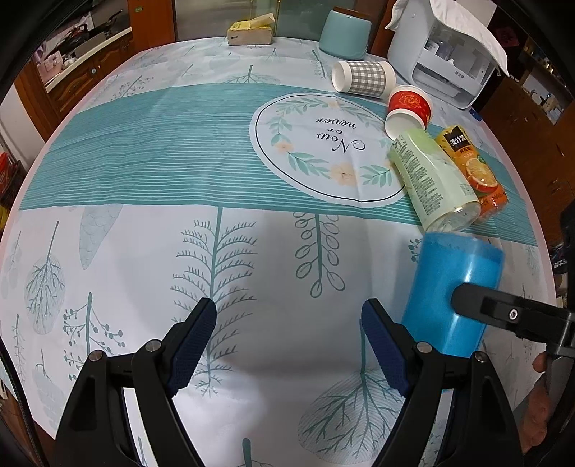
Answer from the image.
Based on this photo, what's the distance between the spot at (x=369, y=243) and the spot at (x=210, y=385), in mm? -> 167 mm
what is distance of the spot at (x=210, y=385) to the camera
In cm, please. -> 12.3 cm
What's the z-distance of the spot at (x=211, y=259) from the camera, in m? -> 0.158 m
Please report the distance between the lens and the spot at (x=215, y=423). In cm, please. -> 11.1 cm
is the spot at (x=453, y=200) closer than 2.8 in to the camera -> Nope
